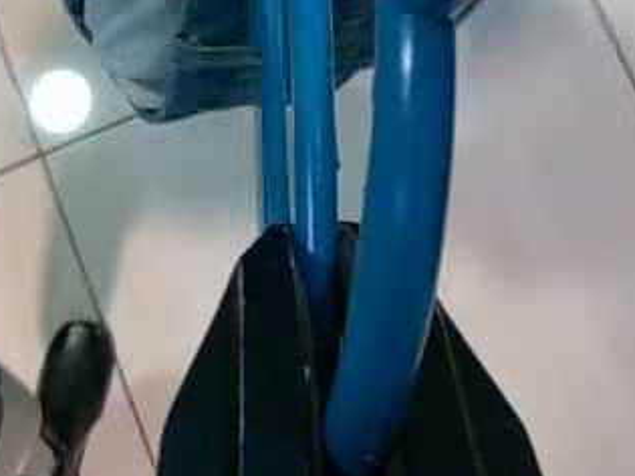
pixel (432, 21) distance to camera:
6.0 cm
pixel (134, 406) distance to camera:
76.7 cm
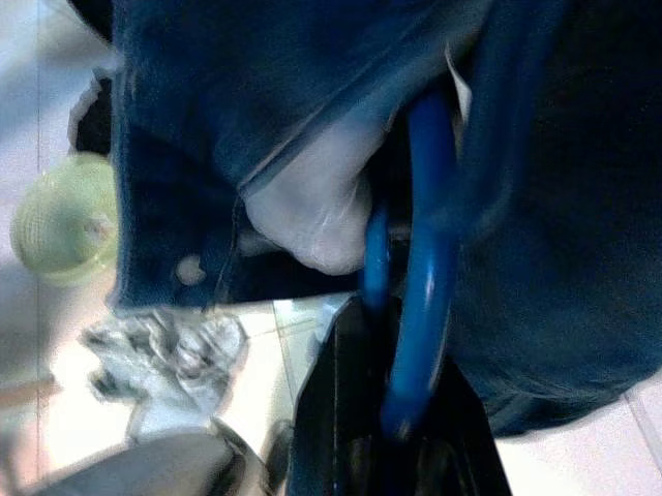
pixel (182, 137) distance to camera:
8.5 cm
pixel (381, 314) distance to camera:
8.3 cm
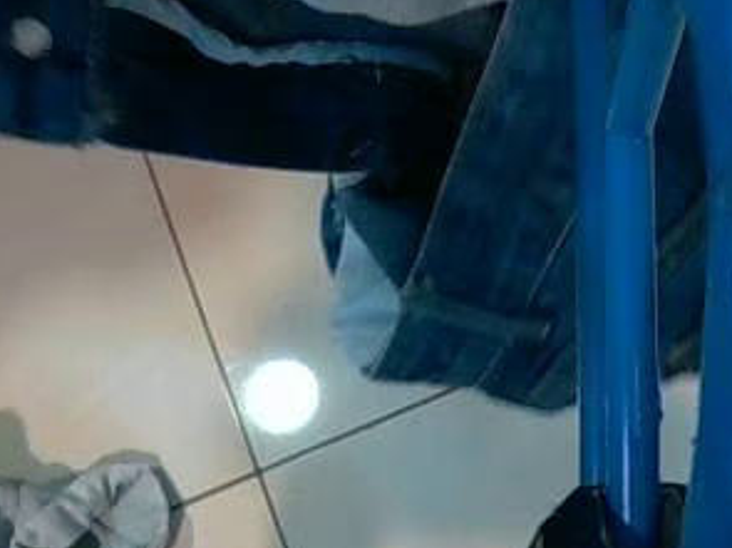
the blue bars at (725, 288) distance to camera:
5.9 cm
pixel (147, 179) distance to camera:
91.8 cm
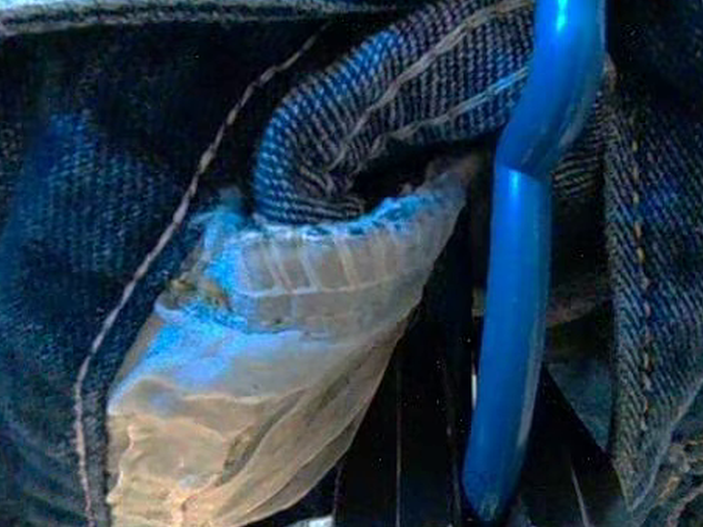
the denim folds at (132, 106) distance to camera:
6.2 cm
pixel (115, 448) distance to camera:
7.3 cm
